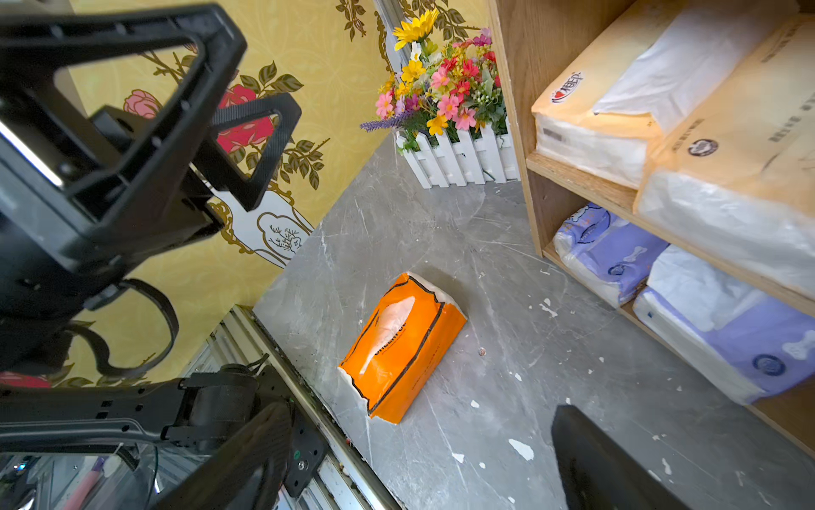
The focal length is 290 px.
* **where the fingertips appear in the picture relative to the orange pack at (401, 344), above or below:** below
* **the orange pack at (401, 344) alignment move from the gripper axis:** 2 cm to the left / 15 cm down
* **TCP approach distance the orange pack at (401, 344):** 19 cm
